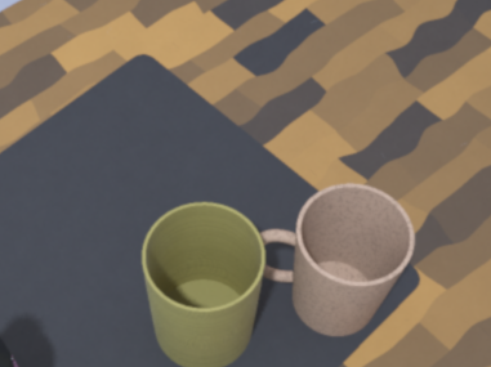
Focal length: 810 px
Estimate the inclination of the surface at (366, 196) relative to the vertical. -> approx. 5°
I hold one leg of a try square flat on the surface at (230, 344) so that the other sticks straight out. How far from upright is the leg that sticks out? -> approx. 89°
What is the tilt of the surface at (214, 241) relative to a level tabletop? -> approx. 89°
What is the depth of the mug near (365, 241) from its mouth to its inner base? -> approx. 0.115 m
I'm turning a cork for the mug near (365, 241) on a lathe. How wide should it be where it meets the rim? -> approx. 0.084 m
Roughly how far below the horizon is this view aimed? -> approx. 57°
